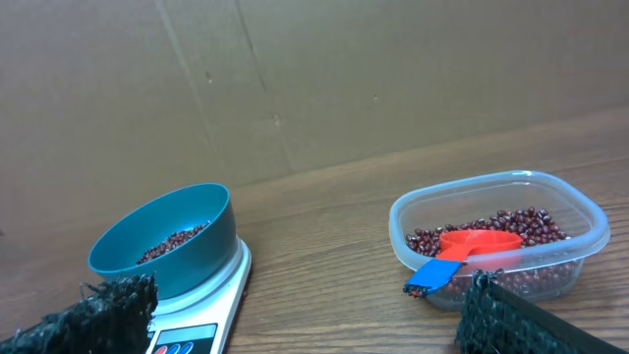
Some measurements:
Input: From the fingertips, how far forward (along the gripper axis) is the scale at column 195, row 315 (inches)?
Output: 6.7
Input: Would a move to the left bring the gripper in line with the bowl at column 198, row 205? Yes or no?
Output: yes
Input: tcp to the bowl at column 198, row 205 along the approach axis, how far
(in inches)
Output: 12.5
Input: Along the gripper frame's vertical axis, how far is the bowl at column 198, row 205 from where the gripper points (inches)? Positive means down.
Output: 6.0
